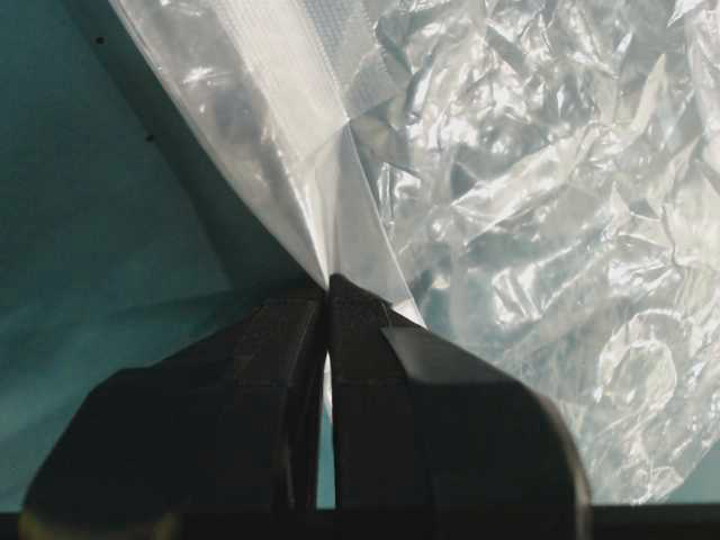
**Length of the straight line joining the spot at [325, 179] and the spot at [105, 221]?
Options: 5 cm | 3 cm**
5 cm

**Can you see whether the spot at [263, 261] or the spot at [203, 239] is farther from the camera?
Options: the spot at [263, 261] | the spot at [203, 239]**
the spot at [263, 261]

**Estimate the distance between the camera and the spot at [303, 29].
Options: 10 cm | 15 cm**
15 cm

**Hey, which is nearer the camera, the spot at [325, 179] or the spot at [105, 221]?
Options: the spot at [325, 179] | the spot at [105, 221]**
the spot at [105, 221]

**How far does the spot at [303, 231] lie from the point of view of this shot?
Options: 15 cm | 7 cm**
15 cm

